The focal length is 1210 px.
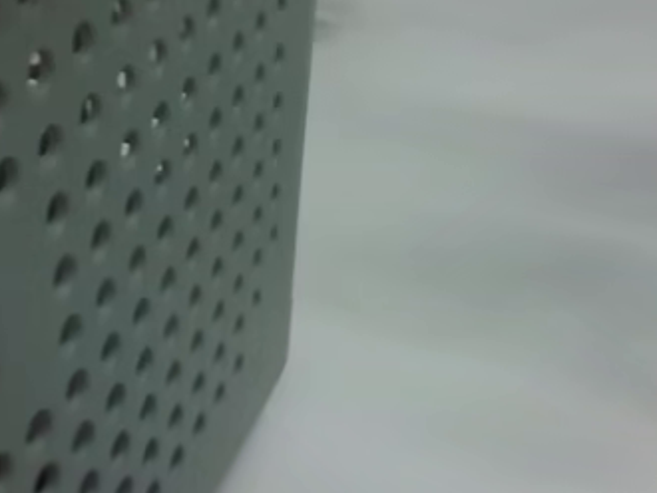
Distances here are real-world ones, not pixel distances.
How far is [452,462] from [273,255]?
0.229 feet

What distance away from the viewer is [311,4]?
24.1 centimetres

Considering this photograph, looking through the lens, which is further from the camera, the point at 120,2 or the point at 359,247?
the point at 359,247

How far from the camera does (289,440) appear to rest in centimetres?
28.8

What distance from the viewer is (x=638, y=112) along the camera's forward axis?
44.1 centimetres

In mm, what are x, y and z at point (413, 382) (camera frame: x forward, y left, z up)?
(308, -21, -35)

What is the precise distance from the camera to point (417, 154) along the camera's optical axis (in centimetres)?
40.9

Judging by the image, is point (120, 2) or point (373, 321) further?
point (373, 321)

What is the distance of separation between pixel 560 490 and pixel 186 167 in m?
0.131

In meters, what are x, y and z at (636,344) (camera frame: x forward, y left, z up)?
(0.327, -0.081, -0.026)

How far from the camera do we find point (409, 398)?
0.995ft

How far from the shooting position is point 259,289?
253 millimetres

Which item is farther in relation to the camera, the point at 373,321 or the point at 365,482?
the point at 373,321

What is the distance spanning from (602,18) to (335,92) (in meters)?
0.133

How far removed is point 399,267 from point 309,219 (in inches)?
1.41

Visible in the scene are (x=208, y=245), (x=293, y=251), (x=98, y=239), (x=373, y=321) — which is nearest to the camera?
(x=98, y=239)

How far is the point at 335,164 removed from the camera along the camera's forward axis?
1.314 feet

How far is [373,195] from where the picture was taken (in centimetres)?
38.4

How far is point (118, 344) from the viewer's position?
189mm

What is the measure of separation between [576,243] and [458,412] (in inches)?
3.52

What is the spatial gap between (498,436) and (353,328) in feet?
0.173

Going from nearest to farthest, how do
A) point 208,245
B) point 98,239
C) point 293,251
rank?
1. point 98,239
2. point 208,245
3. point 293,251

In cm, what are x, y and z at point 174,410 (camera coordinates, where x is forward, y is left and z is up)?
(22.2, 2.8, -3.0)
